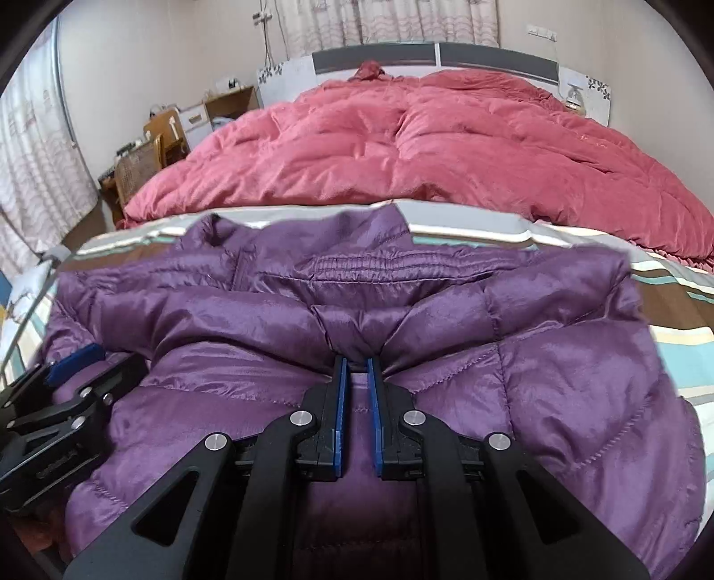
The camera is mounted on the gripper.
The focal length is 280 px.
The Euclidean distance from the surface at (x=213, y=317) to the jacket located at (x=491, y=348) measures 12.7 centimetres.
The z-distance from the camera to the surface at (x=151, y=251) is 25.9 centimetres.
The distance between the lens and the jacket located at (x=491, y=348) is 11.2 centimetres.
